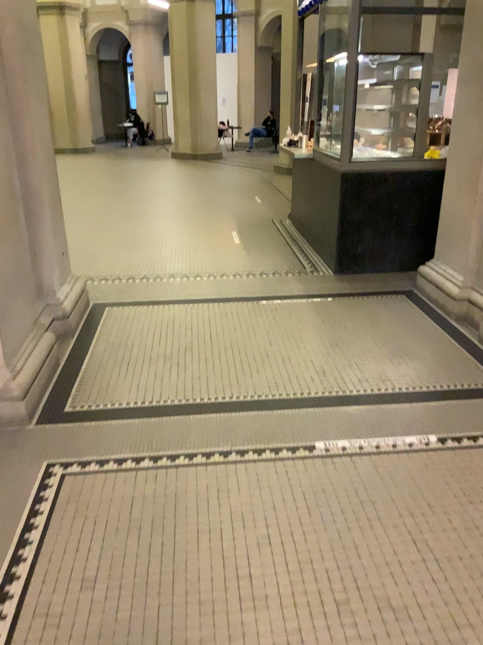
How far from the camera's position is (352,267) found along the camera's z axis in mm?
4949

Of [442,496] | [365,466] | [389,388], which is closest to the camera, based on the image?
[442,496]

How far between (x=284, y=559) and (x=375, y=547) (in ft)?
1.12

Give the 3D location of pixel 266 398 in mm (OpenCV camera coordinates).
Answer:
(144, 454, 2945)

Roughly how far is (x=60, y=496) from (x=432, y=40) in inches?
176

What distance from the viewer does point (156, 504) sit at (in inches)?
85.7

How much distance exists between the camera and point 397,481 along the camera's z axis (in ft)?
7.52

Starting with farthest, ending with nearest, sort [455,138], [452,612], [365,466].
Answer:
[455,138], [365,466], [452,612]

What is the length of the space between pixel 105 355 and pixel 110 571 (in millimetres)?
1771

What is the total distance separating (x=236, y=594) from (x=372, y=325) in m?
2.49

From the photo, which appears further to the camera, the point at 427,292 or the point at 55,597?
the point at 427,292

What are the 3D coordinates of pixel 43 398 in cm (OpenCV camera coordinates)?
(-108, 45, 292)

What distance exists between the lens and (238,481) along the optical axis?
231 centimetres

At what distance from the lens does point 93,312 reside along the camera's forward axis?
4.12 meters

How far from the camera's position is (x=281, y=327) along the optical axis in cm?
386

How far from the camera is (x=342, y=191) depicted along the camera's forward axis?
480 centimetres

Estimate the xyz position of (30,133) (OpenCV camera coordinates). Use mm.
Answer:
(-1244, -1074, 3168)

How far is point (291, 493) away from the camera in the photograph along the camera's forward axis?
7.32ft

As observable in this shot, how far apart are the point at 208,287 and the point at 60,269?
1276 mm

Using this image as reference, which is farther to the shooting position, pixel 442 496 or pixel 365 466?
pixel 365 466

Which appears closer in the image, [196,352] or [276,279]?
[196,352]

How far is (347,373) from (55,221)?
90.0 inches

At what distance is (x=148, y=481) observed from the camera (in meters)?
2.31
